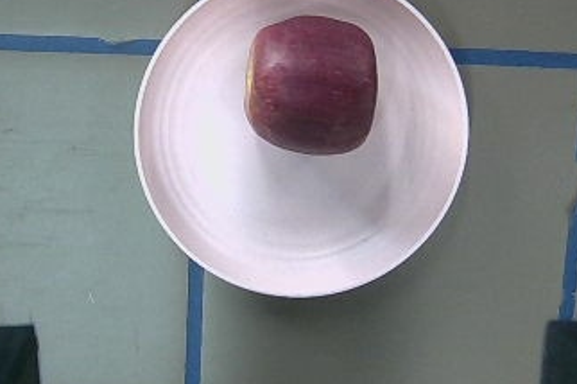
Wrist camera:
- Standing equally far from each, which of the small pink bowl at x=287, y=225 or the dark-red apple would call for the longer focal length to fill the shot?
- the dark-red apple
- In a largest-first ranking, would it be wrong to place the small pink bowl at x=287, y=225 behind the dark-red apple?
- yes
